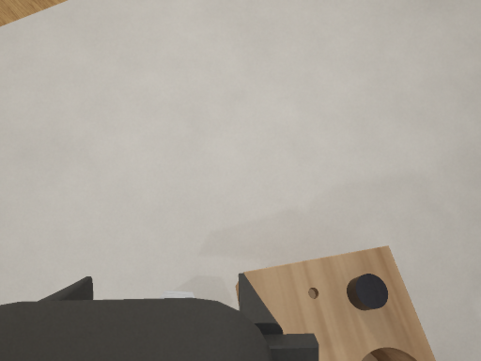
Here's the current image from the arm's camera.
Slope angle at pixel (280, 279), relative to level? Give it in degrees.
0
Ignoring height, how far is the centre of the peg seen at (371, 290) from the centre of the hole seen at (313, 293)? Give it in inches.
0.9
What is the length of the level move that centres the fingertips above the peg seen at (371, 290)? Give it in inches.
3.6
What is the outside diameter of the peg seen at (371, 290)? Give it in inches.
0.6
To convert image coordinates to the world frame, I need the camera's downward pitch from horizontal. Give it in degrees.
62
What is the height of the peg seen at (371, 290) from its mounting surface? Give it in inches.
0.4
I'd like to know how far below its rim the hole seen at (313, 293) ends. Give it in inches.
0.2
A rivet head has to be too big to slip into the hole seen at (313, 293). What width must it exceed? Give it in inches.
0.2
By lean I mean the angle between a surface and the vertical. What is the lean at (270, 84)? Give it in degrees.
90
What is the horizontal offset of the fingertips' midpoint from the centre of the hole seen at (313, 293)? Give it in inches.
2.7
